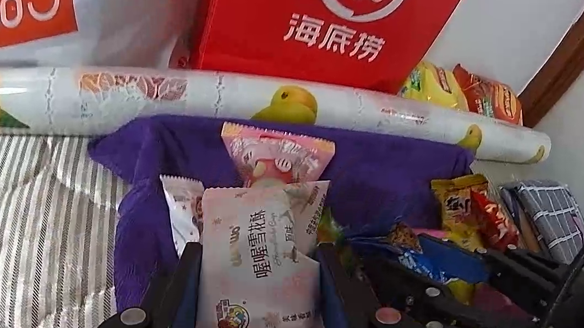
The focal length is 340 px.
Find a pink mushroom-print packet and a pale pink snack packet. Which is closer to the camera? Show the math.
Pink mushroom-print packet: pixel (274, 157), depth ≈ 21.0 cm
Pale pink snack packet: pixel (260, 273), depth ≈ 10.3 cm
Comparison: 10.3 < 21.0
Closer: pale pink snack packet
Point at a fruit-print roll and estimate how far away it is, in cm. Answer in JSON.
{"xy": [134, 99], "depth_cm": 22.0}
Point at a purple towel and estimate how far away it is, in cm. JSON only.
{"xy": [156, 251], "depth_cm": 16.8}
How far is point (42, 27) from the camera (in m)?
0.18
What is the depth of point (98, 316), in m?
0.17
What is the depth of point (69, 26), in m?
0.19
